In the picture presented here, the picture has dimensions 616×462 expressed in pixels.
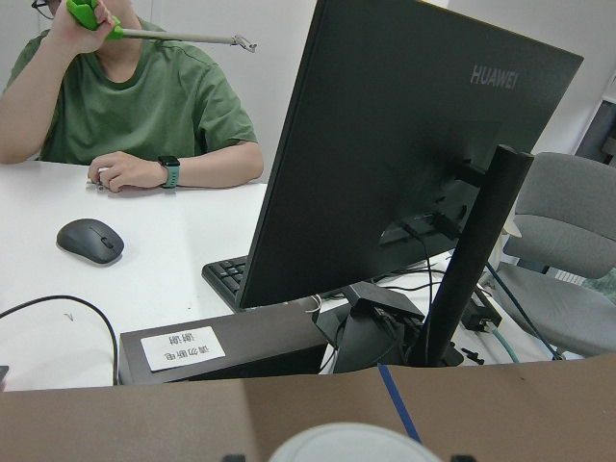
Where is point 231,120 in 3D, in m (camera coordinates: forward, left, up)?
(1.033, 0.180, 0.253)

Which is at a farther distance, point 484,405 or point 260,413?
point 484,405

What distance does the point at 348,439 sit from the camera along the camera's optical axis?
18.3 centimetres

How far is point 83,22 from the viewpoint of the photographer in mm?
770

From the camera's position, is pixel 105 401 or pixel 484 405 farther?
pixel 484 405

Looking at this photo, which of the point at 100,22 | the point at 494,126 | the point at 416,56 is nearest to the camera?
the point at 416,56

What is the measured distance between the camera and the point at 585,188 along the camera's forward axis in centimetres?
165.6

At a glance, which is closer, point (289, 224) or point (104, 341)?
point (289, 224)

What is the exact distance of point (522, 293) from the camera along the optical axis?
1552 millimetres

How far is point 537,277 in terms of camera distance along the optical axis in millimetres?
1686

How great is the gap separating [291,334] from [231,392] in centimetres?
14.9

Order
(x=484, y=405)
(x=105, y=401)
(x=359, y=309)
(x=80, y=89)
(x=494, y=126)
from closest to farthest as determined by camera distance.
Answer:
(x=105, y=401)
(x=484, y=405)
(x=494, y=126)
(x=359, y=309)
(x=80, y=89)

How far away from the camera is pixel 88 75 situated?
0.935m

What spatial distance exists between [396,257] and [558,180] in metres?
1.368

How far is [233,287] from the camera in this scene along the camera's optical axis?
2.210ft

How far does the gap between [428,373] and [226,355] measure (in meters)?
0.220

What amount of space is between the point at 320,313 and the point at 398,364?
153mm

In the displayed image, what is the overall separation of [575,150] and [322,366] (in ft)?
6.598

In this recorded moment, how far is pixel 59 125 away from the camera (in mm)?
962

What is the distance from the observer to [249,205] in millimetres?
965

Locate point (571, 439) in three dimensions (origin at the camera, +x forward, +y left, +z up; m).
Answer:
(0.449, -0.266, -0.213)

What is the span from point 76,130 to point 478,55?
33.41 inches

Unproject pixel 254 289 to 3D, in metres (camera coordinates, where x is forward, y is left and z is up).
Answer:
(0.449, 0.055, -0.060)
